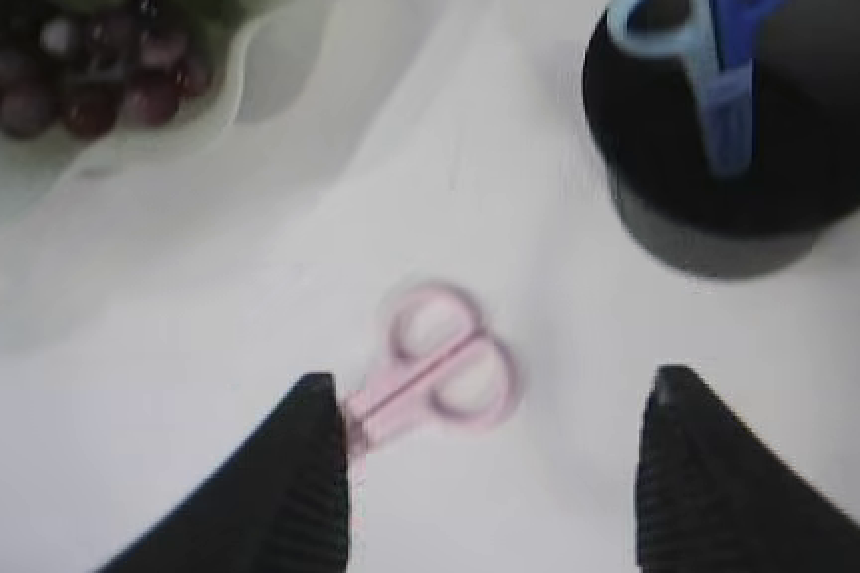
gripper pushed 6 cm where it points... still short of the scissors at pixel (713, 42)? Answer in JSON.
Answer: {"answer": true}
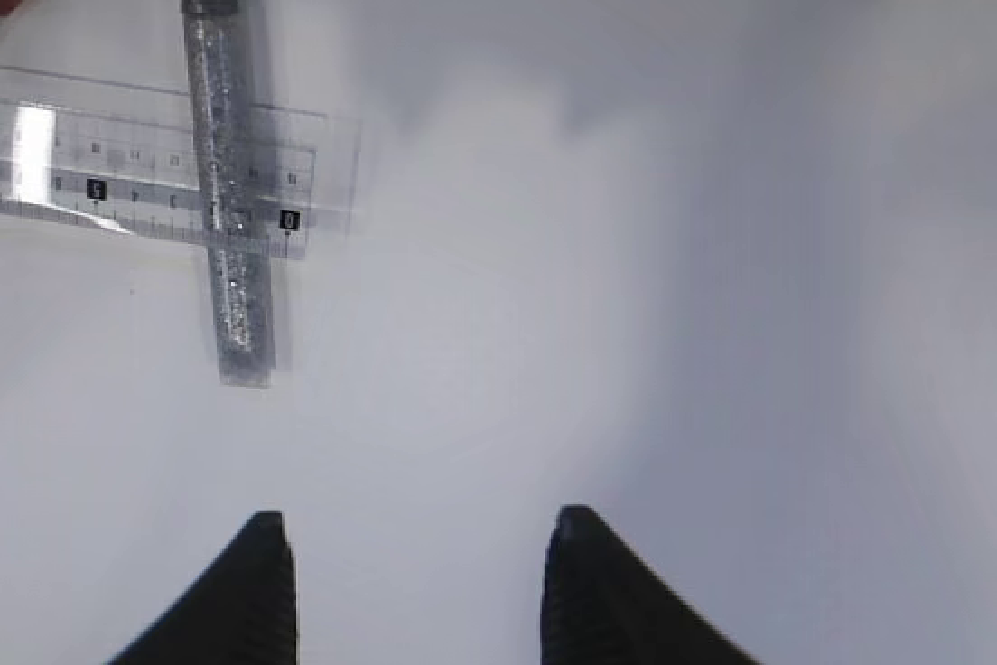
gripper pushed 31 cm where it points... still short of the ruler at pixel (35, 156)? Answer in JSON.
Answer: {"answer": false}
